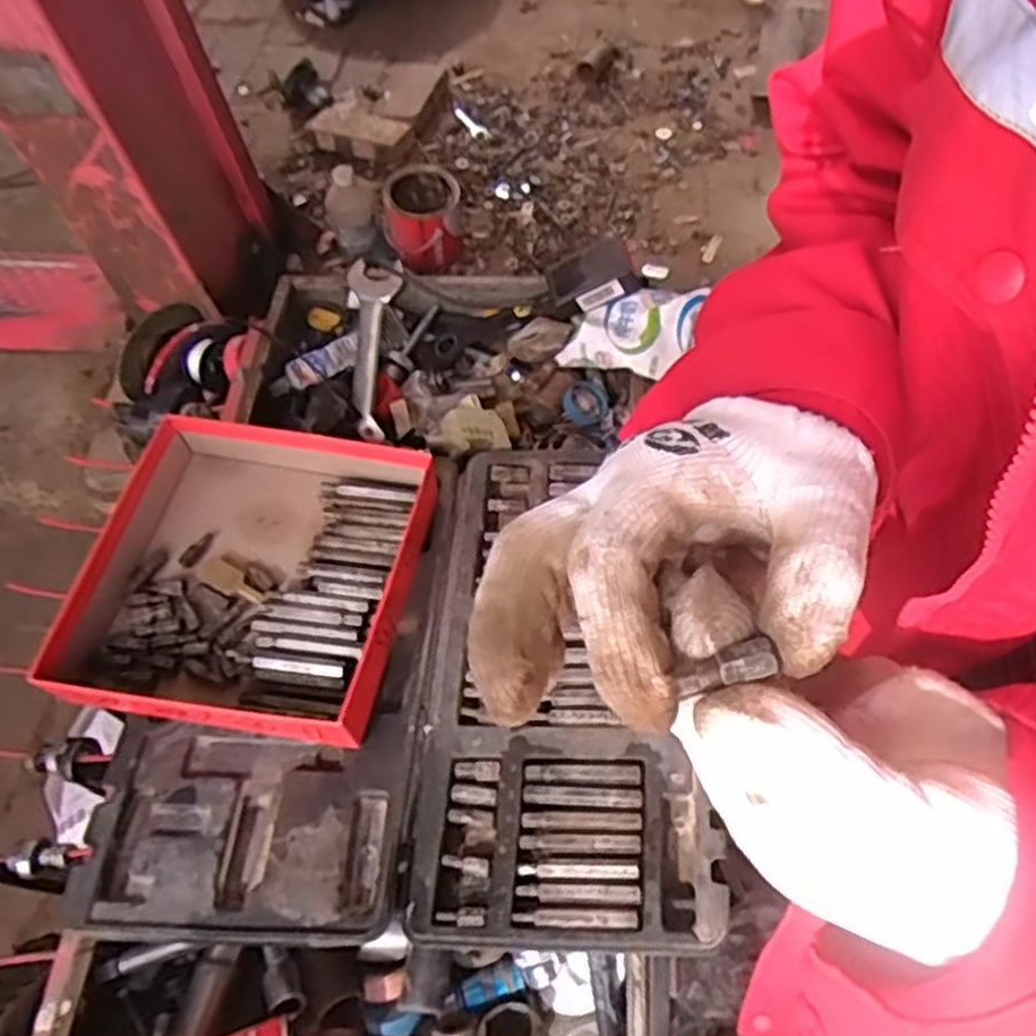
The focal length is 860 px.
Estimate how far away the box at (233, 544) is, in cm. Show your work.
Edge pixels: (87, 552), (405, 603)
True size ≈ 22.2 cm
Size in pixels = √((405 - 87)² + (603 - 552)²) = 322 px
Depth = focal length × true size / size in pixels = 860 × 22.2 / 322 = 59.3 cm
